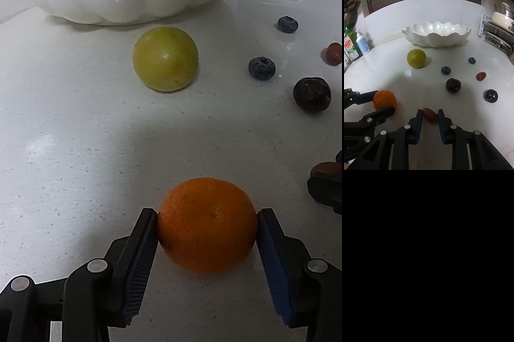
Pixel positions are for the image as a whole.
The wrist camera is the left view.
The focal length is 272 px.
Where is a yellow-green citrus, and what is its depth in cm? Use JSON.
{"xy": [166, 58], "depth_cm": 17.6}
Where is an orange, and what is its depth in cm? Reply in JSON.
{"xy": [207, 225], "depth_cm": 10.3}
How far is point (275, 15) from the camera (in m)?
0.294
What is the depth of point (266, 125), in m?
0.188
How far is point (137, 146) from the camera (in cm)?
17.5
